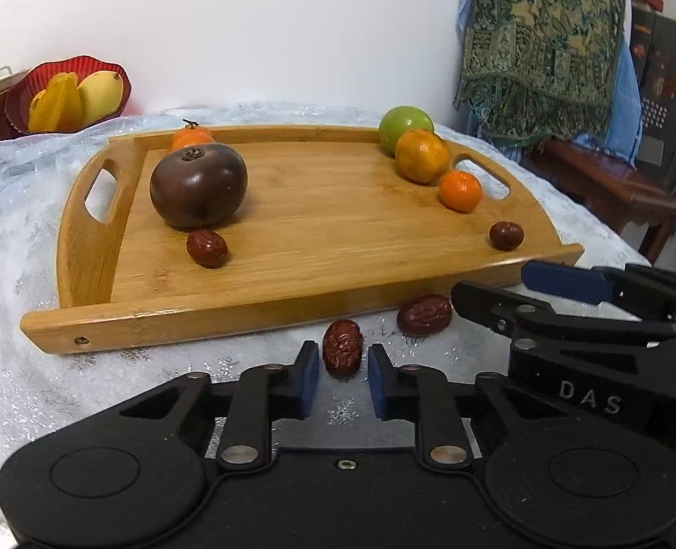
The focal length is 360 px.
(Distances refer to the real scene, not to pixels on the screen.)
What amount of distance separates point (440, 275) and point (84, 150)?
0.38 metres

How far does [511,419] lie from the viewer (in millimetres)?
68

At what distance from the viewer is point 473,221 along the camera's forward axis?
28.0cm

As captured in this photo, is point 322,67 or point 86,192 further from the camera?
point 322,67

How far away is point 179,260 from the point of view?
192mm

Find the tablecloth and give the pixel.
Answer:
(14, 250)

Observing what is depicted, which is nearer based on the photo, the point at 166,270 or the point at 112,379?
the point at 112,379

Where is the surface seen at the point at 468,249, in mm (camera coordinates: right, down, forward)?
(94, -18, 245)

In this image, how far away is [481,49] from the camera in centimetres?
62.8

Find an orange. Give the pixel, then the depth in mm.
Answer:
(420,162), 295 mm

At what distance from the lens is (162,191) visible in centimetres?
19.1

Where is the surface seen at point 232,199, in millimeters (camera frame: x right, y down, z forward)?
(-65, -46, 209)

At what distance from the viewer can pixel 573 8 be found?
55.6cm

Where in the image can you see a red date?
(343, 354)

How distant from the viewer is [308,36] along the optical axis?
1.881 feet

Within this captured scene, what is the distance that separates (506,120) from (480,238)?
56.6cm

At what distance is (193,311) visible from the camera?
144 millimetres

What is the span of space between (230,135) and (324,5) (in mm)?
438

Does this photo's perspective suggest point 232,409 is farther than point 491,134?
No

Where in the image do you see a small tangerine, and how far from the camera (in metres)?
(460, 191), 0.275 metres

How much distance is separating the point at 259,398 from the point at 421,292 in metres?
0.13
